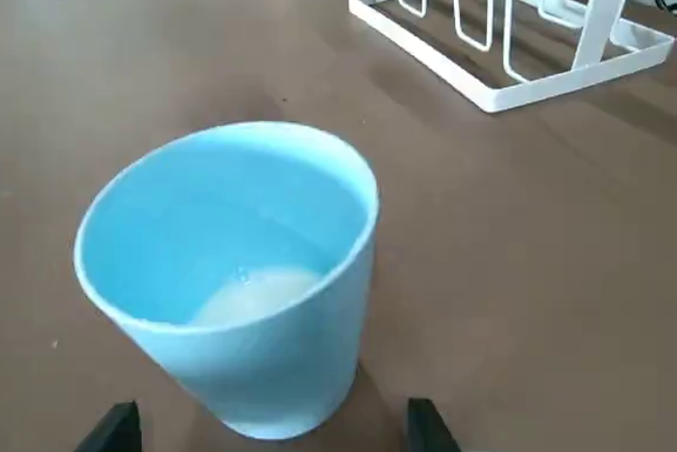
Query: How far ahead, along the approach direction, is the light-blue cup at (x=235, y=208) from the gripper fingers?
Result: around 0.4 in
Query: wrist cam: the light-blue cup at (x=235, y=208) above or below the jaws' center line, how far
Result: up by 2.6 in
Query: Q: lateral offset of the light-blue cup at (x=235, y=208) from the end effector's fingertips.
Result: left by 0.6 in
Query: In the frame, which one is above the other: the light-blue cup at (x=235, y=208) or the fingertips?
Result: the light-blue cup at (x=235, y=208)
